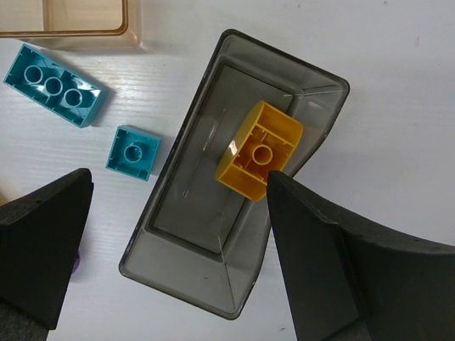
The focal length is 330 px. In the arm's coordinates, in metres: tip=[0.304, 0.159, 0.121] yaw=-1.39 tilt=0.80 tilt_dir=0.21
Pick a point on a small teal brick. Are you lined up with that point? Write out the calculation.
Small teal brick: at (135, 148)
Going straight down, the gripper lands at: (189, 149)
Offset right in the picture ≈ -0.039 m
Offset up in the picture ≈ 0.003 m
Picture right, in the arm's axes = (cos(yaw), sin(yaw)) = (cos(-1.39), sin(-1.39)) = (0.180, -0.984)
Picture up, in the arm's axes = (-sin(yaw), cos(yaw)) = (0.984, 0.180)
Move = offset right · picture right + offset up · picture up = -0.039 · (0.180, -0.984) + 0.003 · (0.984, 0.180) = (-0.004, 0.039) m
Target = tip + move = (0.304, 0.159) + (-0.004, 0.039) = (0.300, 0.198) m
Length of the move = √((-0.004)² + 0.039²) = 0.039 m
Lined up (within 0.02 m)? 0.039 ≥ 0.02, so no
